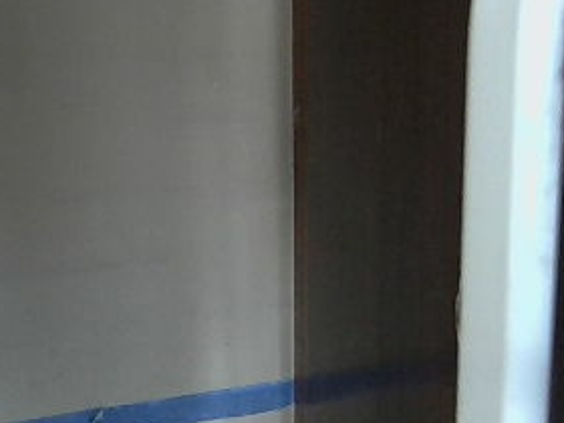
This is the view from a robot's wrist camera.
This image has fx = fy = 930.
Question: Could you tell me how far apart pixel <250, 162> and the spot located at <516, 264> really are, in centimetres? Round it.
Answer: That's roughly 16 centimetres.

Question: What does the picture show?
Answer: A close view of a plain greyish surface beside a dark brown panel, with a strip running across the bottom and a blurry white vertical edge on the right.

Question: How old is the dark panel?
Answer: Can't tell from the photo

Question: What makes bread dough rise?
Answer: Yeast

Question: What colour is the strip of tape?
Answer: Blue

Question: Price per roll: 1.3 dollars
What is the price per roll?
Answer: The price is 1.3 dollars per roll.

